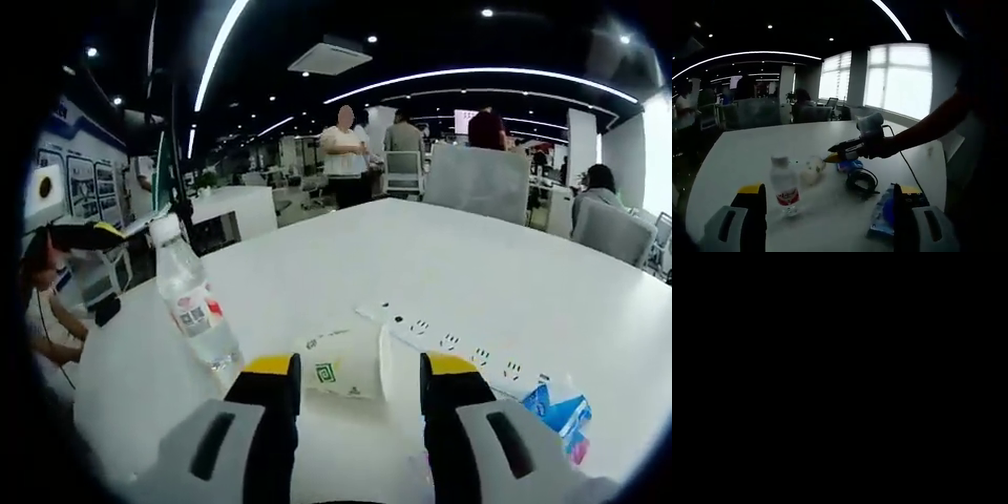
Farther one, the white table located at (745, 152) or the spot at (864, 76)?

spot at (864, 76)

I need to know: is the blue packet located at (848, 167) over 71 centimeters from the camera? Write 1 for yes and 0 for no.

0

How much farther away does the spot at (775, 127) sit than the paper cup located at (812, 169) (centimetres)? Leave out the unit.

54

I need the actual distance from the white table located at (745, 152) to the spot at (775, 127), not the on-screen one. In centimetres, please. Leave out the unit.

46

